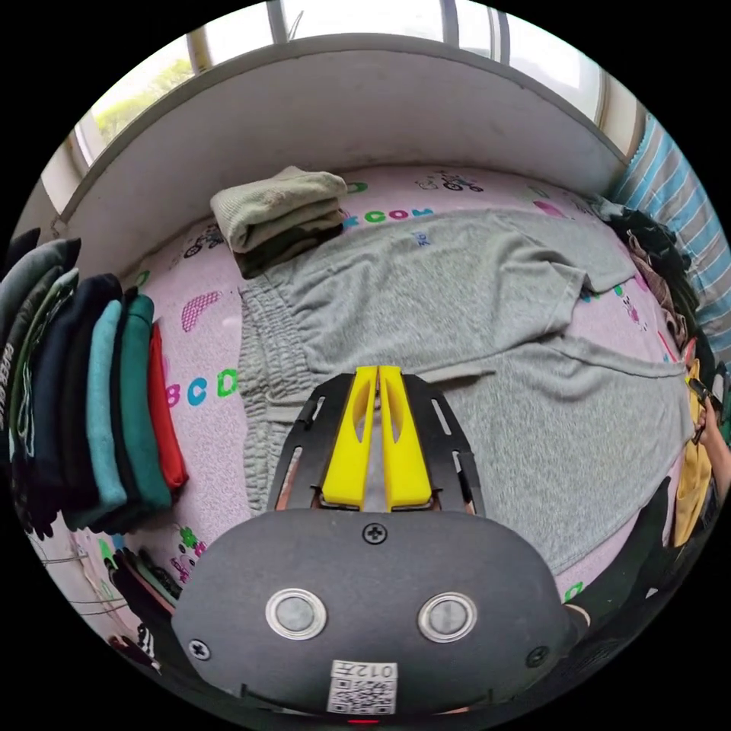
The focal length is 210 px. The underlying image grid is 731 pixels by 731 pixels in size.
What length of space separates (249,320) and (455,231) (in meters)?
0.420

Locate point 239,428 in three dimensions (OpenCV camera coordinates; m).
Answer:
(-0.174, 0.075, 0.252)

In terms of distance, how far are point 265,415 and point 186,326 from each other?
0.291 m

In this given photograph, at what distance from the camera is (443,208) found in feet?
1.293

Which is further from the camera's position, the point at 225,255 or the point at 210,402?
the point at 225,255

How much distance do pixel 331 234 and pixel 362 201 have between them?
16.7cm

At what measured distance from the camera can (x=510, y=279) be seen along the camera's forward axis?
11.86 inches

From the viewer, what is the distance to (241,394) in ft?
0.824

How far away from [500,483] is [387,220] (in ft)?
1.617

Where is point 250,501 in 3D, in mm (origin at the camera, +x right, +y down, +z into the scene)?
(-139, 152, 202)

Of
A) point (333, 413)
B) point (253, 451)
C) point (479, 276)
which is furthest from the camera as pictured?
point (479, 276)

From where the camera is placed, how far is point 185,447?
0.802 ft

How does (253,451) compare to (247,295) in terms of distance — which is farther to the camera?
(247,295)

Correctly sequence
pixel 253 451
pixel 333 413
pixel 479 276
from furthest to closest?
pixel 479 276 > pixel 253 451 > pixel 333 413

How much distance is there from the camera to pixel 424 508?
0.061m

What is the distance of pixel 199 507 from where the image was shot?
0.211 metres

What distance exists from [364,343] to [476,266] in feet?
0.797

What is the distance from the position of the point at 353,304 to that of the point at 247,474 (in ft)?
0.844

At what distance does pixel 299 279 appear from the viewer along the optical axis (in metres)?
0.315

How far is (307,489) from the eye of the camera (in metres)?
0.063

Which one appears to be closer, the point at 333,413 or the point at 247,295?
the point at 333,413

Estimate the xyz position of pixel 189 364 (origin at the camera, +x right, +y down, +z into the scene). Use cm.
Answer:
(-31.1, -1.4, 29.5)

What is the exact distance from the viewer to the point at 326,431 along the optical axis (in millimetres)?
83
